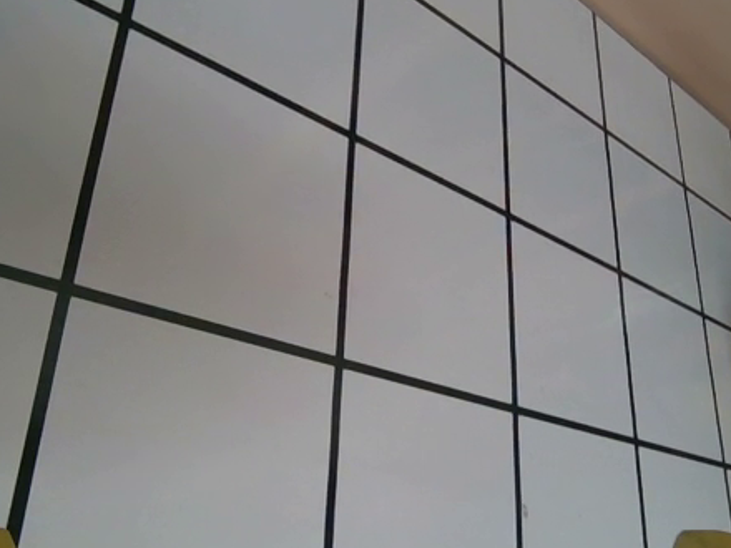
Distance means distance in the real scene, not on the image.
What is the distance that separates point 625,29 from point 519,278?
290 mm

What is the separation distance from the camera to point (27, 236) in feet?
0.606

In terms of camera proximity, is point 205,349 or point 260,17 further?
point 260,17

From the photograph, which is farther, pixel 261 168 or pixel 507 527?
pixel 507 527

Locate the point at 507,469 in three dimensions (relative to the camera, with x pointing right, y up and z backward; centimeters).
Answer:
(6.2, -8.5, -28.3)

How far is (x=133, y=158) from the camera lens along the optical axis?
0.214m

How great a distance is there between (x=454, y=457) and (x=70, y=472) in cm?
15.1

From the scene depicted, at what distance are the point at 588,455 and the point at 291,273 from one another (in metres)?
0.183

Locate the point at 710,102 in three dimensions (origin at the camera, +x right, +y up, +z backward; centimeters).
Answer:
(29.8, 14.8, -59.1)

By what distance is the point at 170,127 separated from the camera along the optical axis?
22.7 cm

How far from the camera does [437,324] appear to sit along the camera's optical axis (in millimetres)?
282

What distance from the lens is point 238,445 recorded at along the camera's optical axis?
0.206 m

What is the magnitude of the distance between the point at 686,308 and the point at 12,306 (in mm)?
404

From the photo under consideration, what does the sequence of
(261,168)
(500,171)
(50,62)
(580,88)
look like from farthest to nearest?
(580,88) > (500,171) > (261,168) > (50,62)

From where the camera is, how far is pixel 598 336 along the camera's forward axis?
1.180 feet

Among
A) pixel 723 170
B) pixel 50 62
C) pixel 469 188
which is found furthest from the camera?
pixel 723 170

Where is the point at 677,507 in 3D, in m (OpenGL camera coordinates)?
(0.172, -0.129, -0.361)

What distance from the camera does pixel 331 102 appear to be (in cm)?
28.1

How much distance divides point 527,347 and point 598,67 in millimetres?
236

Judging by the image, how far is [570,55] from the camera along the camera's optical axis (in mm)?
435

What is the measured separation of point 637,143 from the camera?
0.461 meters

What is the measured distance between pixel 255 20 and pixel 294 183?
0.228 ft

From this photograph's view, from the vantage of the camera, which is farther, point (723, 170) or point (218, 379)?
point (723, 170)
